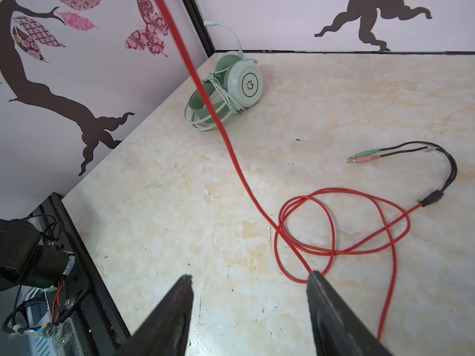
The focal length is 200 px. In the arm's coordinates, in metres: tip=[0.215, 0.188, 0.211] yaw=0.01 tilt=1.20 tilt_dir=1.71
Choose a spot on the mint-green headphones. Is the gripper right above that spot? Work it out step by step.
Mint-green headphones: at (236, 79)
Where the gripper would land: (301, 323)
Offset right in the picture ≈ -0.058 m
Offset up in the picture ≈ 0.416 m
Picture right, in the arm's axes = (cos(yaw), sin(yaw)) = (cos(0.01), sin(0.01)) = (1.000, 0.010)
Picture up, in the arm's axes = (-sin(yaw), cos(yaw)) = (-0.010, 1.000)
Move = offset right * picture right + offset up * picture up = -0.058 * (1.000, 0.010) + 0.416 * (-0.010, 1.000) = (-0.062, 0.415) m
New position = tip + move = (0.215, 0.188) + (-0.062, 0.415) = (0.153, 0.603) m
Distance to move = sqrt((-0.062)^2 + 0.415^2) = 0.420 m
Lined up (within 0.02 m)? 0.420 >= 0.02, so no
